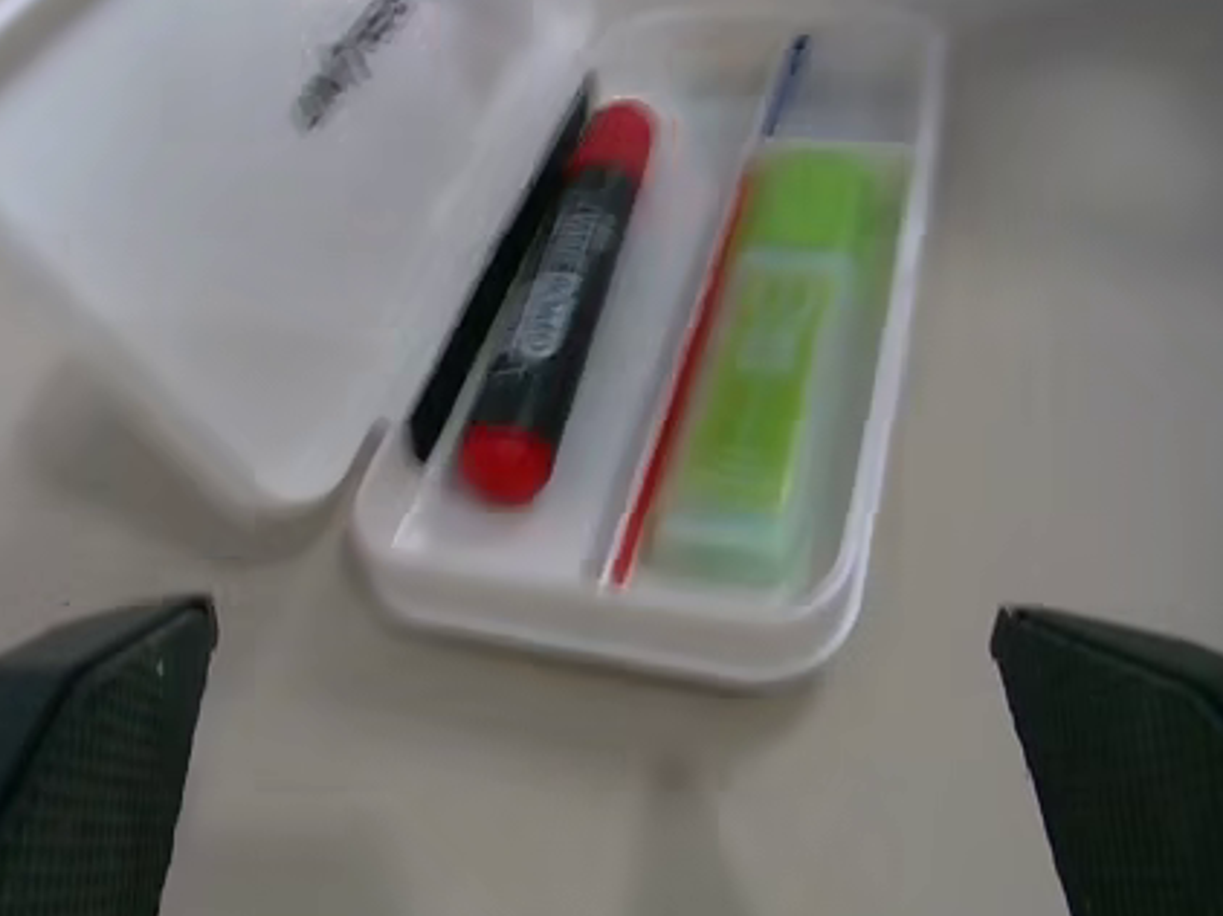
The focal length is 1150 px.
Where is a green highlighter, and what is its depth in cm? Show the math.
Location: (749, 479)
Endpoints: (714, 351), (843, 383)
Apparent size = √((843 - 714)² + (383 - 351)²) = 133 px
True size ≈ 2.4 cm
Depth = focal length × true size / apparent size = 1150 × 2.4 / 133 = 20.8 cm
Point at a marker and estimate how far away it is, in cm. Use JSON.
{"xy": [517, 427], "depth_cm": 20.9}
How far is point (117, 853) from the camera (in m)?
0.079
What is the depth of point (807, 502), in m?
0.196
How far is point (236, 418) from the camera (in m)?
0.194
